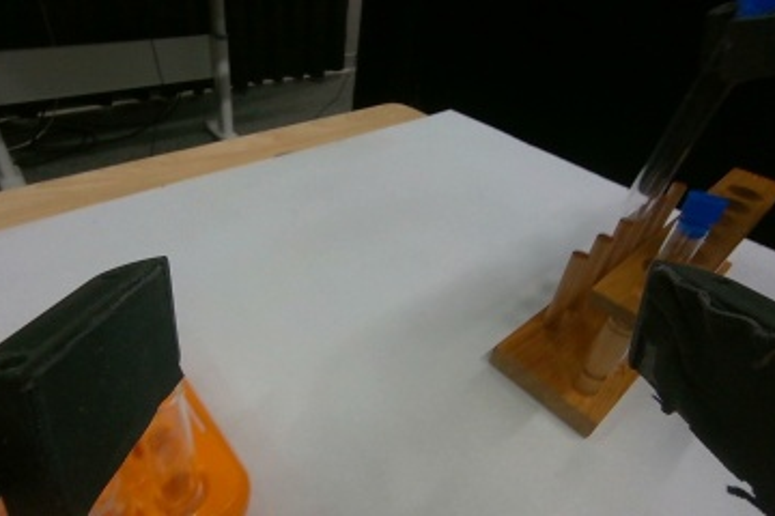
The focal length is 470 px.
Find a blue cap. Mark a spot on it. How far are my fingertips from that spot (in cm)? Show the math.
Where the fingertips would meet: pixel (399, 289), depth ≈ 11.4 cm
Blue cap: pixel (702, 205), depth ≈ 21.6 cm
Forward = object depth - fingertip depth = 21.6 - 11.4 = 10.2 cm
Right of the fingertips ≈ 15.1 cm
Down from the fingertips ≈ -3.3 cm
Distance = √(forward² + right² + down²) = √(10.2² + 15.1² + (-3.3)²) = 18.5 cm
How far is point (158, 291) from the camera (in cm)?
8.0
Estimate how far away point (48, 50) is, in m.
1.405
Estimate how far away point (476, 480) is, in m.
0.229
